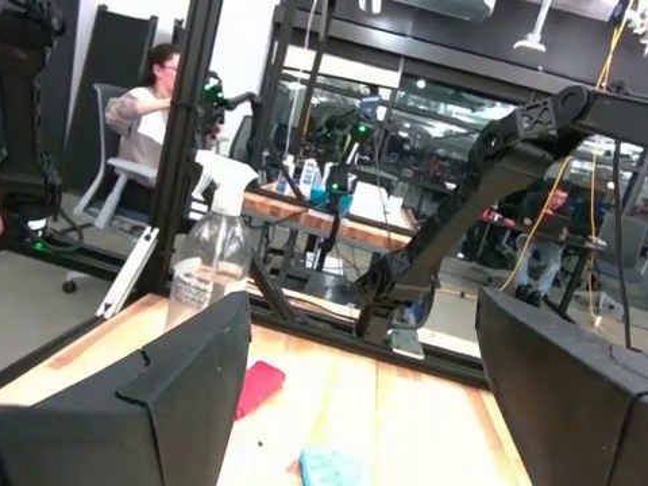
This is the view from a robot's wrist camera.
Input: Which is more close to camera, the spot at pixel (393, 78) or the spot at pixel (246, 56)?
Output: The spot at pixel (246, 56).
Input: Measure how far the spot at pixel (448, 311) and the spot at pixel (393, 78) are from each other.
Output: 240cm.
Input: At what distance from the camera does the spot at pixel (448, 311) appear?
Output: 360cm.
